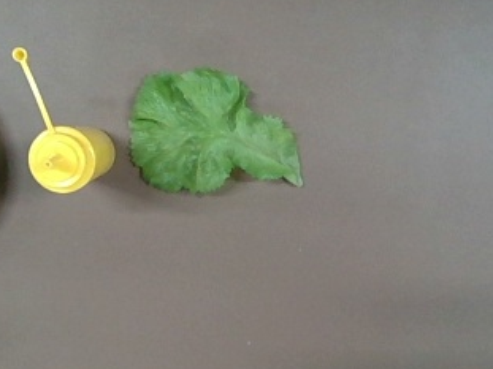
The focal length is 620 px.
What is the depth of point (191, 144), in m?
0.57
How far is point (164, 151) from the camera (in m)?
0.57
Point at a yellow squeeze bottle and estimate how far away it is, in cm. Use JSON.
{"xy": [70, 157], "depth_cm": 42.8}
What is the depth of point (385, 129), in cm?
58.1
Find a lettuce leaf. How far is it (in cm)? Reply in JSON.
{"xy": [208, 133], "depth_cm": 56.6}
